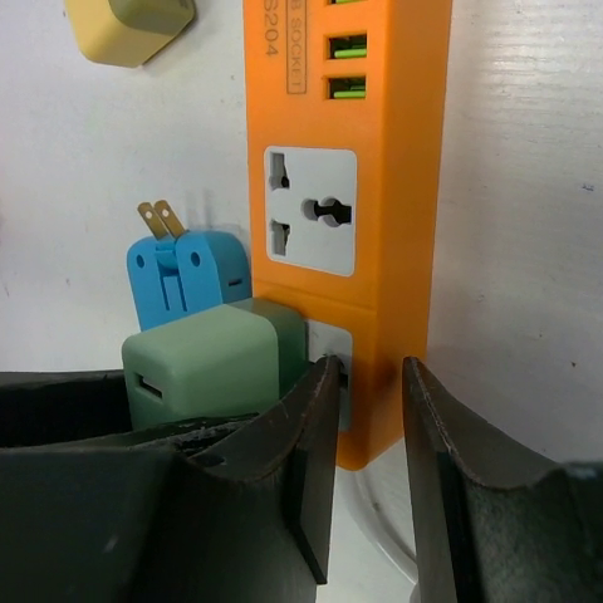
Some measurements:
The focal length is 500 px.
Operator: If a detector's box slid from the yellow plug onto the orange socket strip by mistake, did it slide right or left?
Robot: Right
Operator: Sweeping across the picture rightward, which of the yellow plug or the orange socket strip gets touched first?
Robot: The yellow plug
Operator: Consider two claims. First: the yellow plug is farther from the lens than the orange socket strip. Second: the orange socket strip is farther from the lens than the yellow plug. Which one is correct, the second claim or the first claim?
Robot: The first claim
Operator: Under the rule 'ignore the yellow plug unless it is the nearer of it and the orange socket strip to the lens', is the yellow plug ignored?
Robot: Yes
